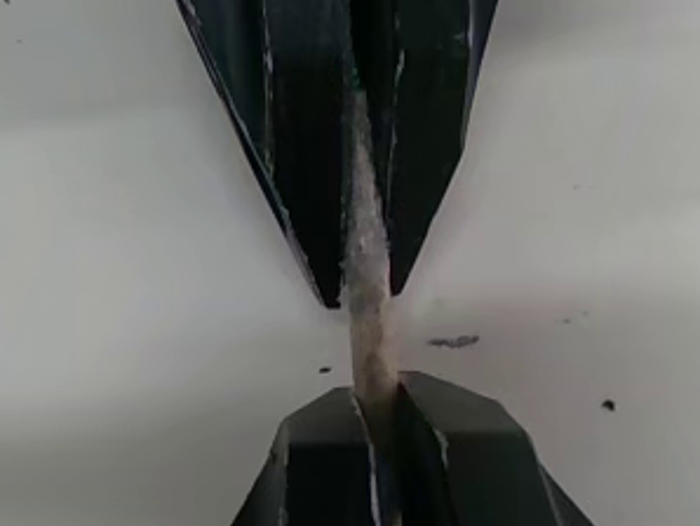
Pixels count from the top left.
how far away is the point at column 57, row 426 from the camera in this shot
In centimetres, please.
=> Roughly 10.4 centimetres from the viewpoint.
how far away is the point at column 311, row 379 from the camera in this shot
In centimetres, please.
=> Roughly 10.7 centimetres from the viewpoint.
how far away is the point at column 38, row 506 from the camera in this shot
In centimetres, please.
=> Roughly 10.2 centimetres from the viewpoint.
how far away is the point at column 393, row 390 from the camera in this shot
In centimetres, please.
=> Roughly 10.3 centimetres from the viewpoint.
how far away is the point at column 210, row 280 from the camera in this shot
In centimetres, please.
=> Roughly 10.9 centimetres from the viewpoint.
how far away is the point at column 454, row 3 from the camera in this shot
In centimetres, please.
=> Roughly 8.5 centimetres from the viewpoint.
